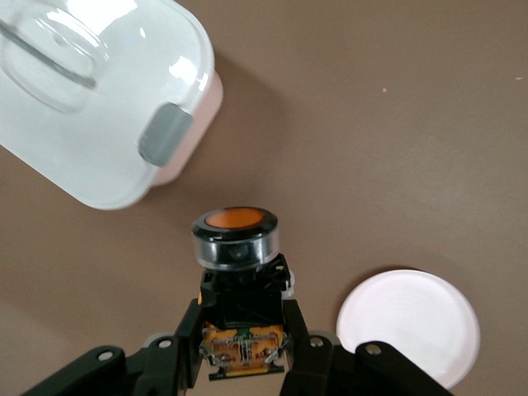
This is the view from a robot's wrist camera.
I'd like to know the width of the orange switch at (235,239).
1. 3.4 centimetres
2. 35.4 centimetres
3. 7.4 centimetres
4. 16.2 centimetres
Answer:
1
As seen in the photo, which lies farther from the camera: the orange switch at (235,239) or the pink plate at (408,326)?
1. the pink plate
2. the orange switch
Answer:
1
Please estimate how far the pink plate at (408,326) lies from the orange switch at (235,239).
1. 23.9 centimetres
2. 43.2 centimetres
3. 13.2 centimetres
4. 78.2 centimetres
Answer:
2
